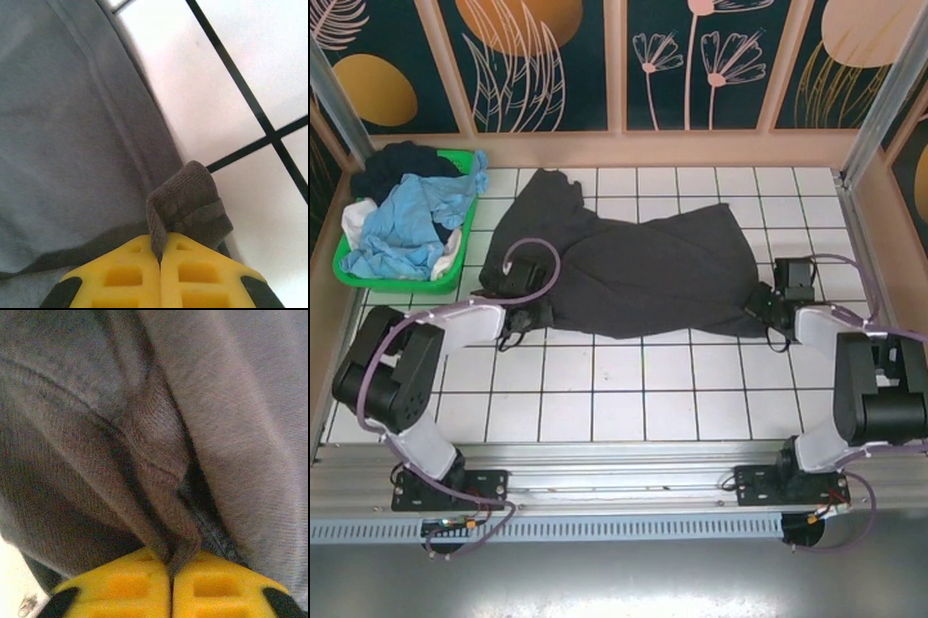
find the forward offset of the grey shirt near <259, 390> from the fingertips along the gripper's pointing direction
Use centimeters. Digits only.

2.1

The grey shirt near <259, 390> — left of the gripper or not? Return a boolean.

False

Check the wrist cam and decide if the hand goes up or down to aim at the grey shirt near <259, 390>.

up

